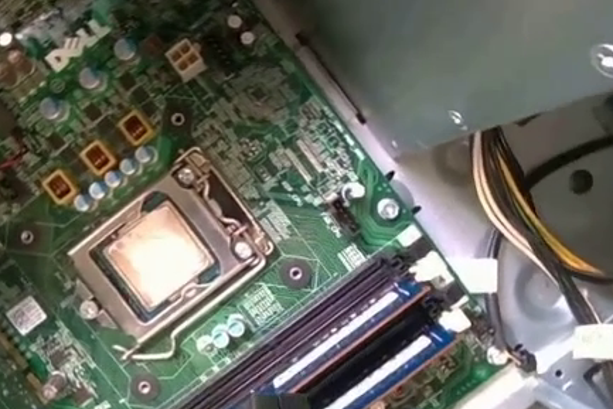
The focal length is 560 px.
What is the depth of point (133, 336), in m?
0.217
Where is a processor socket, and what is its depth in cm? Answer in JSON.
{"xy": [183, 245], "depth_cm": 21.3}
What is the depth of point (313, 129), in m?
0.215
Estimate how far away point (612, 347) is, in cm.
19.3
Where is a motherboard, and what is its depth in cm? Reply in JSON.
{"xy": [105, 224], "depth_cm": 21.4}
